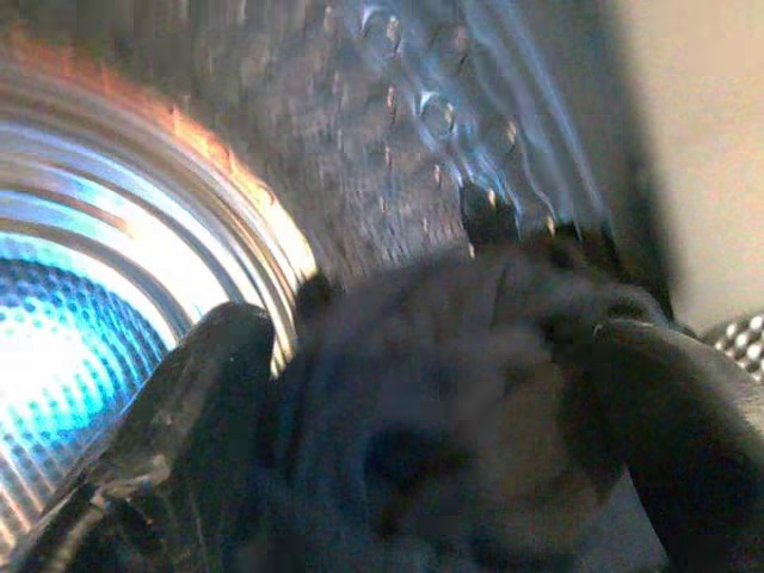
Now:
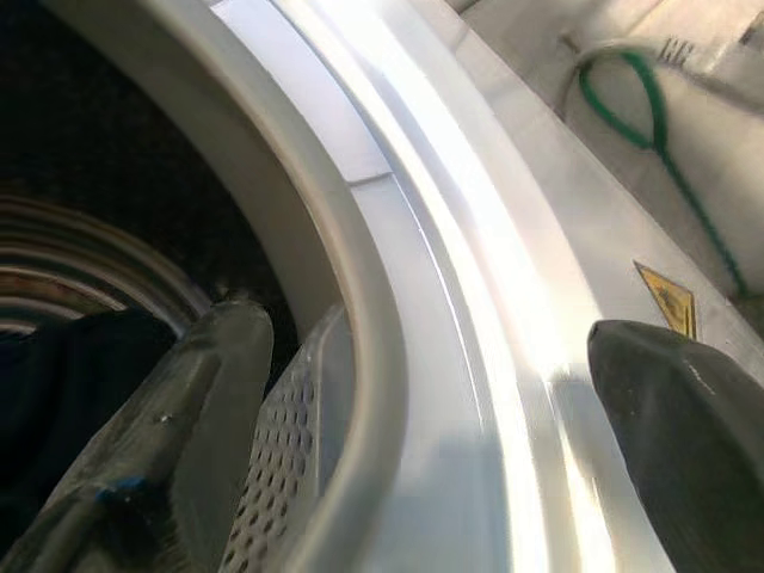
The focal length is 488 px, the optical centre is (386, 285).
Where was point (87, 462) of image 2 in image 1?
on the gripper
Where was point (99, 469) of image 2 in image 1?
on the gripper
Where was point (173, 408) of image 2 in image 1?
on the gripper
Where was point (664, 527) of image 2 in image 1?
on the gripper
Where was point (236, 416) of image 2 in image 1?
on the gripper
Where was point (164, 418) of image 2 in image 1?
on the gripper
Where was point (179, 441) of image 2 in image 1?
on the gripper
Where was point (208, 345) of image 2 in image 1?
on the gripper
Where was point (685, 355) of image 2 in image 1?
on the gripper
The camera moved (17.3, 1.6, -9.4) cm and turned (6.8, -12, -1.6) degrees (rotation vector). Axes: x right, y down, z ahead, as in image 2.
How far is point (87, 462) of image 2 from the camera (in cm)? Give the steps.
Match in image 1: it moves with the camera, so can't triangulate
Depth ≈ 5.9 cm
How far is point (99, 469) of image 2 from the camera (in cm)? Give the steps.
Match in image 1: it moves with the camera, so can't triangulate
Depth ≈ 5.7 cm
